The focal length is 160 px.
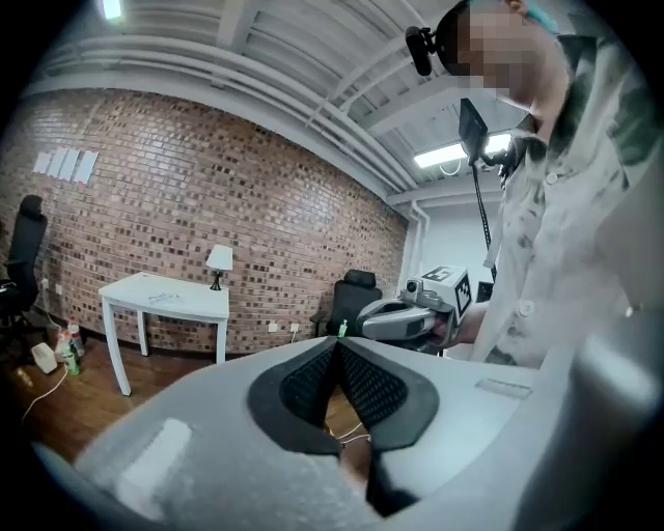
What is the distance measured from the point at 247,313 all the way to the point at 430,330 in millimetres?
1505

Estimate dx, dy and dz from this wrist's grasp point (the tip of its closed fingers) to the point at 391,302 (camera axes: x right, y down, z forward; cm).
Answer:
(9.1, 1.3, 13.8)

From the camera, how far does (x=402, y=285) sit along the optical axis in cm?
270.6

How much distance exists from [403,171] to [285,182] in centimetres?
144.5

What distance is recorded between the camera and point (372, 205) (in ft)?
7.11

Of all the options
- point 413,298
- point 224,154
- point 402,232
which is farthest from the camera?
point 402,232

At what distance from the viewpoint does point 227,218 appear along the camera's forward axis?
3.780 ft

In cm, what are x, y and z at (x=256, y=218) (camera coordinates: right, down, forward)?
(-67.8, -39.8, 129.7)

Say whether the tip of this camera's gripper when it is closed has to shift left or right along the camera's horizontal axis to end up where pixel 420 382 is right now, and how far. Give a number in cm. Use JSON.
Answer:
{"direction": "right", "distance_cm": 3.1}

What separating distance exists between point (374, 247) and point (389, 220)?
59.6cm

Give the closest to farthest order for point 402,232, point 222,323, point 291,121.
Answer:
point 222,323, point 291,121, point 402,232

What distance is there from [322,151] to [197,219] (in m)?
1.46

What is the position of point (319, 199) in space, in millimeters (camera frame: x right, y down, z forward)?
(-147, -694, 1647)

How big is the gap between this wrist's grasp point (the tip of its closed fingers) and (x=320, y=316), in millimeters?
1303

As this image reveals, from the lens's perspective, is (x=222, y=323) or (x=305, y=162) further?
(x=305, y=162)

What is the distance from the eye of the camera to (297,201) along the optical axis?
150.3cm

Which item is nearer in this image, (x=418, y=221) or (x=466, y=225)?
(x=466, y=225)

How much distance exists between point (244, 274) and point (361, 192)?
1744mm

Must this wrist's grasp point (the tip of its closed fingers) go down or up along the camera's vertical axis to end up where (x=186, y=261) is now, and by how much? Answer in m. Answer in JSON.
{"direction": "up", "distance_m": 0.059}

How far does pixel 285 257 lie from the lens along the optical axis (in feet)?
4.93

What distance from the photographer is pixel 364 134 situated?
129.8 cm

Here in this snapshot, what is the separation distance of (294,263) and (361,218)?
3.638 feet

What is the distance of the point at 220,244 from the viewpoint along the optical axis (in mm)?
1141

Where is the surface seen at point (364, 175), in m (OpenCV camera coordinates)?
(0.451, -1.217, 2.003)

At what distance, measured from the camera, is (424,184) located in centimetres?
233.7

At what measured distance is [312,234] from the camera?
1.65m

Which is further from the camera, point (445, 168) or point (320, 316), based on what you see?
point (445, 168)
